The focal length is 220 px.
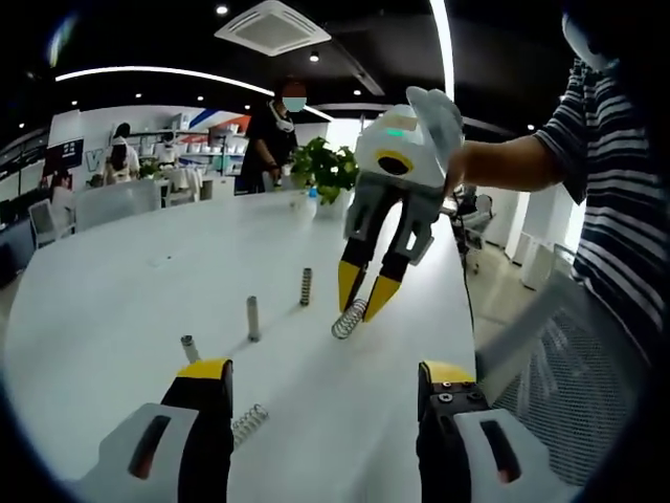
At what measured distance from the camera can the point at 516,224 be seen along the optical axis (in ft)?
11.998

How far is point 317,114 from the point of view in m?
5.213

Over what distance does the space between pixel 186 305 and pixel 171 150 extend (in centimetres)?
451.5

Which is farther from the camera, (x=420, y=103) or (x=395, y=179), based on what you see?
(x=395, y=179)

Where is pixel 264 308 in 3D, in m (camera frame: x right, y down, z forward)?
(-0.095, 0.069, 0.299)

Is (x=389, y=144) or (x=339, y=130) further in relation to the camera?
(x=339, y=130)

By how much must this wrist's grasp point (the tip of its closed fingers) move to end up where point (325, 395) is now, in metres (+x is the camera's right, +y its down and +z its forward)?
(-0.009, 0.071, 0.068)

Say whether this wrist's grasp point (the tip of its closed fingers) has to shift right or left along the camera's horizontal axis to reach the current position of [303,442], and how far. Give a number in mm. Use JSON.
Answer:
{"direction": "left", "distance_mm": 26}

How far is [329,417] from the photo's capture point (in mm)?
161

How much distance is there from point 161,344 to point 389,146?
0.304 meters

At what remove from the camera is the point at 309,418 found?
0.158m

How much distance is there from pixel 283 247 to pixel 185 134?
4946mm

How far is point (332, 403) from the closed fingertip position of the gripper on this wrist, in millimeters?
96

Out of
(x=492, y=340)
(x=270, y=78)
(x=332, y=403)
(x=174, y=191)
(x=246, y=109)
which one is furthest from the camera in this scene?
(x=246, y=109)

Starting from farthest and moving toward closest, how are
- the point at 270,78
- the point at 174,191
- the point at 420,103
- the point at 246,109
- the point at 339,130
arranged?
the point at 339,130, the point at 246,109, the point at 270,78, the point at 174,191, the point at 420,103

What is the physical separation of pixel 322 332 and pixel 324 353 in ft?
0.122

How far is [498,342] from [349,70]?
4817mm

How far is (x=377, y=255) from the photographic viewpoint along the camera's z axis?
0.551 meters

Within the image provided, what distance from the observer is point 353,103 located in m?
4.409

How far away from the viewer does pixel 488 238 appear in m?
4.428

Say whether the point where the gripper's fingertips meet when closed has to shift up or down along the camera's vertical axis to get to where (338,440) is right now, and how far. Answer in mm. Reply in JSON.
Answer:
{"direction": "down", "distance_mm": 92}

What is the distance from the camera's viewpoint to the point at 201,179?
94.51 inches

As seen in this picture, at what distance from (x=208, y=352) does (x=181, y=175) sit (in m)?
2.775

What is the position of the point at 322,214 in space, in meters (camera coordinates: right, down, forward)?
(-0.032, -0.182, 0.866)

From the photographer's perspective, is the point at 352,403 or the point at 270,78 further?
the point at 270,78

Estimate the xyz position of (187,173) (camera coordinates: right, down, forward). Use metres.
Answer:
(-1.763, -1.068, 2.163)

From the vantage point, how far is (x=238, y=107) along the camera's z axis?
13.684 ft
